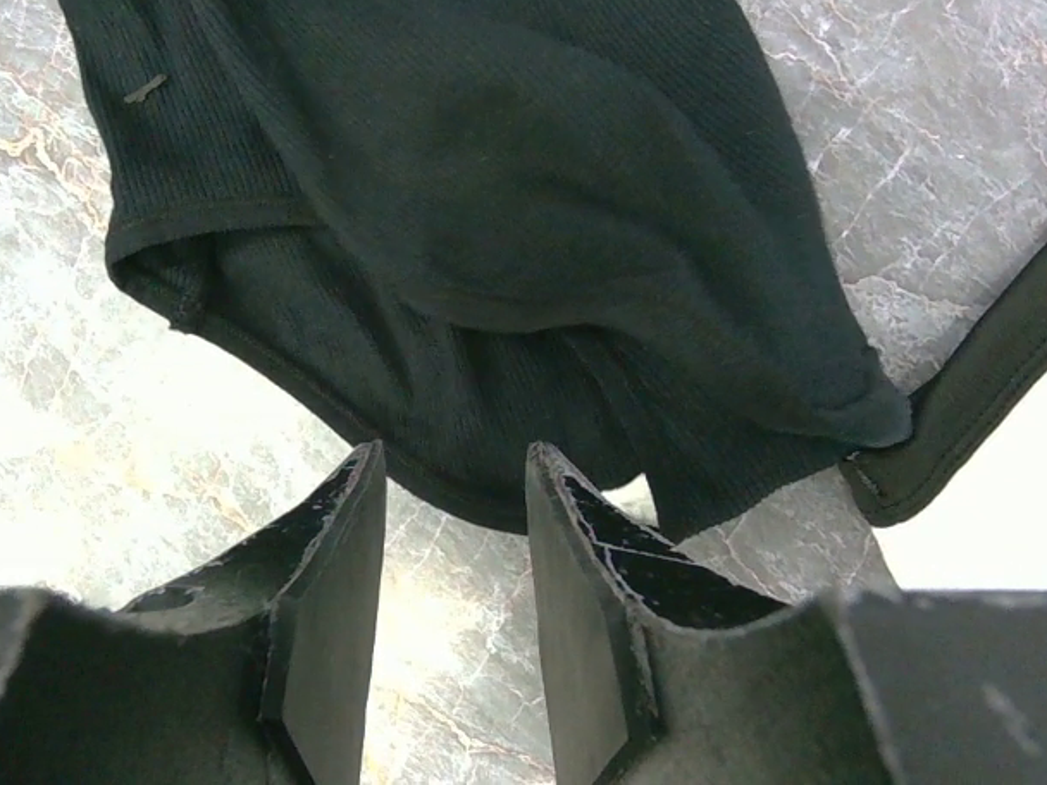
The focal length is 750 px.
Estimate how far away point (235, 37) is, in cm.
18.2
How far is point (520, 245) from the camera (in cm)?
17.1
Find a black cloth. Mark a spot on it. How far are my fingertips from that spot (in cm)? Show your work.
Where the fingertips would meet: pixel (455, 458), depth ≈ 15.0 cm
Black cloth: pixel (464, 198), depth ≈ 17.3 cm
Forward = object depth - fingertip depth = 17.3 - 15.0 = 2.3 cm
Right of the fingertips ≈ 0.2 cm
Down from the fingertips ≈ -5.7 cm
Total distance = √(forward² + right² + down²) = √(2.3² + 0.2² + (-5.7)²) = 6.1 cm
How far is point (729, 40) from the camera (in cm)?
17.1
